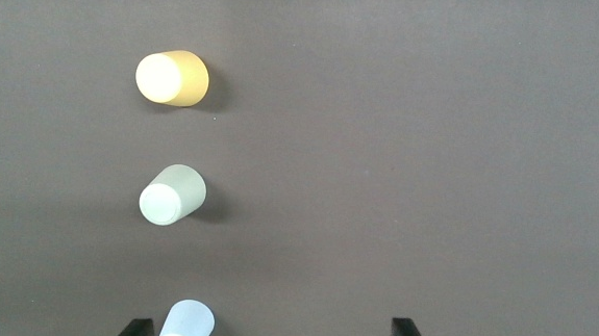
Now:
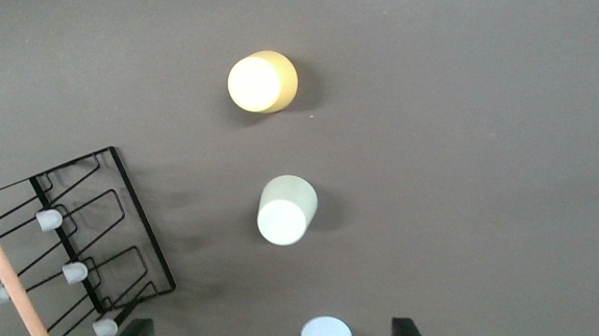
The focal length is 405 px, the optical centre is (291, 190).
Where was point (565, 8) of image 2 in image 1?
[440, 82]
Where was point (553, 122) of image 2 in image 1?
[416, 173]
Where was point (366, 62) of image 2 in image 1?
[270, 83]
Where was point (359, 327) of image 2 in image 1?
[221, 315]
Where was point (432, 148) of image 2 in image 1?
[313, 171]
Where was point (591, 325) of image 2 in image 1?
out of view
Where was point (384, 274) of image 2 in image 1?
[253, 272]
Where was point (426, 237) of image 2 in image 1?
[294, 248]
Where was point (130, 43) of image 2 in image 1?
[64, 11]
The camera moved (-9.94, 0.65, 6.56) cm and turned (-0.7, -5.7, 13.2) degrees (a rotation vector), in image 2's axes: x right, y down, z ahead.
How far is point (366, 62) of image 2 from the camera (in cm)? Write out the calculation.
In image 1: (270, 83)
Lens distortion: small
Corrected for the turn = (270, 83) rotated by (0.7, 5.7, -13.2) degrees = (286, 81)
Disparity in x = 286 − 366 = -80 px
Pixels from centre = 286 − 291 = -5 px
Depth = (focal length × move right − pixels from centre × move ahead) / disparity = (405 × (-9.94) − (-5) × 6.56) / (-80) = (-4025.7 − (-32.8)) / (-80) = -3992.9 / (-80) = 49.9 cm
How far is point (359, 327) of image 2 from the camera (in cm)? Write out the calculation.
In image 1: (221, 315)
Lens distortion: small
Corrected for the turn = (221, 315) rotated by (0.7, 5.7, -13.2) degrees = (291, 317)
Disparity in x = 291 − 359 = -68 px
Pixels from centre = 291 − 291 = 0 px
Depth = (focal length × move right − pixels from centre × move ahead) / disparity = (405 × (-9.94) − 0 × 6.56) / (-68) = (-4025.7 − 0) / (-68) = -4025.7 / (-68) = 59.2 cm
